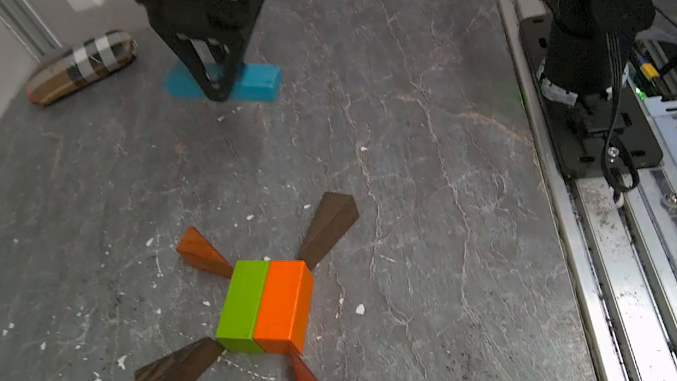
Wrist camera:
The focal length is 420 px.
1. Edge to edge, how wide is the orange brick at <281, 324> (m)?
0.036 m.
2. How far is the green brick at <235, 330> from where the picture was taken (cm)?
30.8 cm.
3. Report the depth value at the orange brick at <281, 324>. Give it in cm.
30.2 cm.
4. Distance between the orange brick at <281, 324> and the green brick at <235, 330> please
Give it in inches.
1.4 in.
